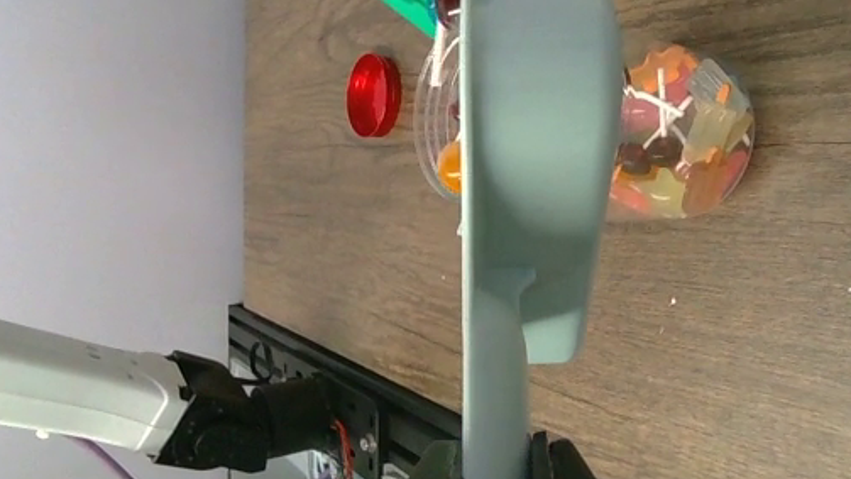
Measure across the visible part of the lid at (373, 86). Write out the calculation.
Physical size ~ 6.5 cm
Endpoints: (373, 53), (373, 137)
Size in pixels = 137 - 53 = 84 px
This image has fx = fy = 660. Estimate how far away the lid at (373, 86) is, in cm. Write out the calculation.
Distance = focal length * physical size / size in pixels = 660 * 6.5 / 84 = 51.1 cm
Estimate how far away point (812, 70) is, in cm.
25.6
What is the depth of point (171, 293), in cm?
78.9
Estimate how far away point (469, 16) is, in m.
0.093
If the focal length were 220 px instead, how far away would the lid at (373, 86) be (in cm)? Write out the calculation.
Distance = focal length * physical size / size in pixels = 220 * 6.5 / 84 = 17.0 cm
